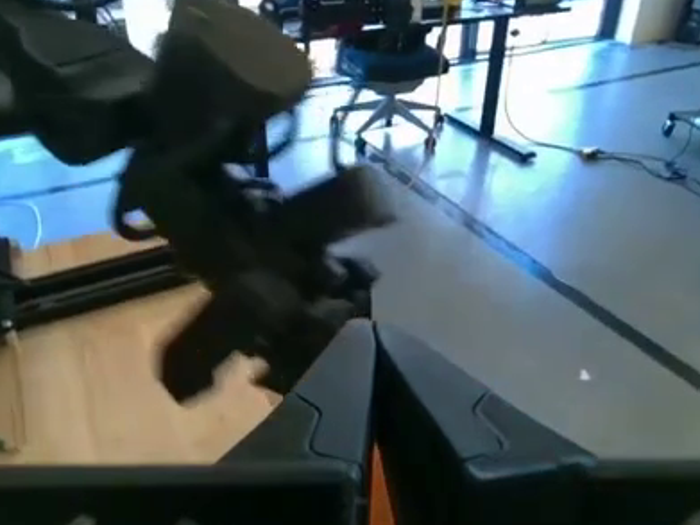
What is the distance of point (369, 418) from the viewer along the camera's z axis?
0.230 feet

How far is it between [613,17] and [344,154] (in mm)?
3382

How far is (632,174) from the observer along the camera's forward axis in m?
3.02

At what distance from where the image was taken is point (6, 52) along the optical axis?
331mm

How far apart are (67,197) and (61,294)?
226.1 centimetres

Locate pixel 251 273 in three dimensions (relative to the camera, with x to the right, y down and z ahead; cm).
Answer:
(-5.0, 0.5, 29.2)

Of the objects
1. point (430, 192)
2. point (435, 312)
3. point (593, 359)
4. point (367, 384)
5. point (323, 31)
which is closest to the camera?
point (367, 384)

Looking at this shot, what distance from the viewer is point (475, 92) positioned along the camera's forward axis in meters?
3.96

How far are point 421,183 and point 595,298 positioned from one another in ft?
3.52

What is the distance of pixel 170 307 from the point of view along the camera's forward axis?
0.66 meters

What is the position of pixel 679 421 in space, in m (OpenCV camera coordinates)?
(0.923, 0.446, 1.681)

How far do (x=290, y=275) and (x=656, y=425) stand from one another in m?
1.69

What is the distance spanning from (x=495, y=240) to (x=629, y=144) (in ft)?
4.68

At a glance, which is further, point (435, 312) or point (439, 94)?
point (439, 94)

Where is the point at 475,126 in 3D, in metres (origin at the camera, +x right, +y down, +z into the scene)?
(0.751, -0.822, 3.509)

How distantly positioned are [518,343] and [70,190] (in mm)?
2128

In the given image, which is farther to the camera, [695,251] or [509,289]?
[695,251]

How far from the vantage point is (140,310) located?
656mm

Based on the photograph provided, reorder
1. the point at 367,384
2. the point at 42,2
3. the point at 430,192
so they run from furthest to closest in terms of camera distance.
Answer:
the point at 430,192 → the point at 42,2 → the point at 367,384

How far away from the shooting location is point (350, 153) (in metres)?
3.20

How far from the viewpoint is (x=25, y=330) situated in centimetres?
62.1

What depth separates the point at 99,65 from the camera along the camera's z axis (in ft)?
1.07
